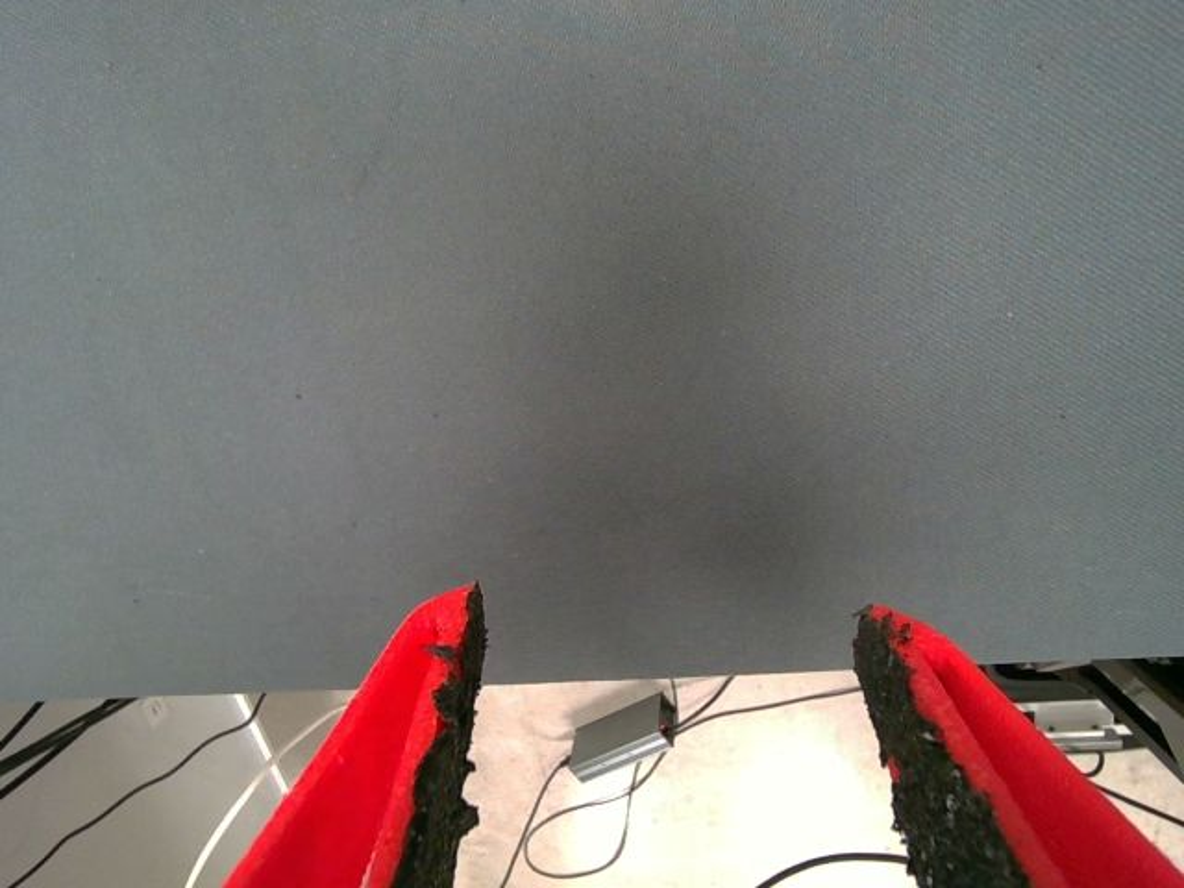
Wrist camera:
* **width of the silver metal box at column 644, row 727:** 10.8 centimeters
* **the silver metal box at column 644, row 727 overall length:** 24.1 centimeters
